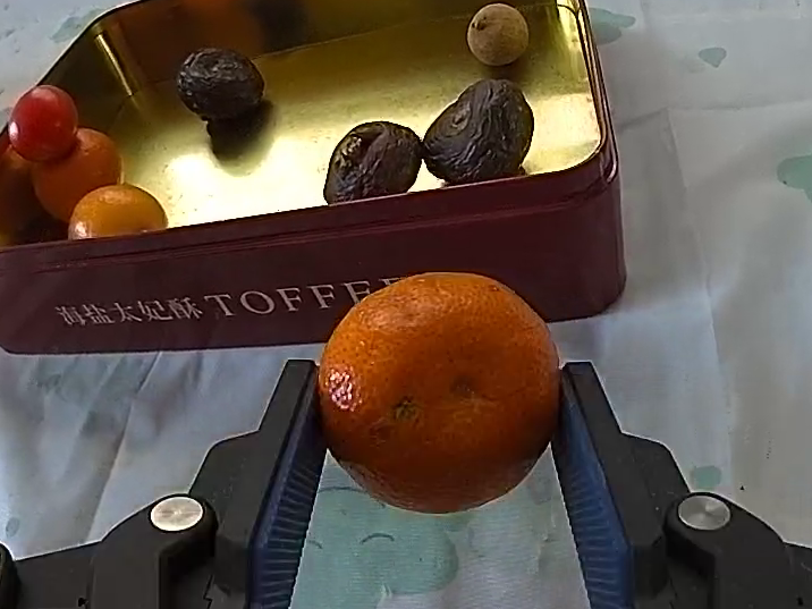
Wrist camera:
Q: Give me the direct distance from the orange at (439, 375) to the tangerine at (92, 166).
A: about 21.6 cm
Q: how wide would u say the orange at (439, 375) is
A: about 3.8 cm
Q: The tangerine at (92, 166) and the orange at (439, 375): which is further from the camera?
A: the tangerine
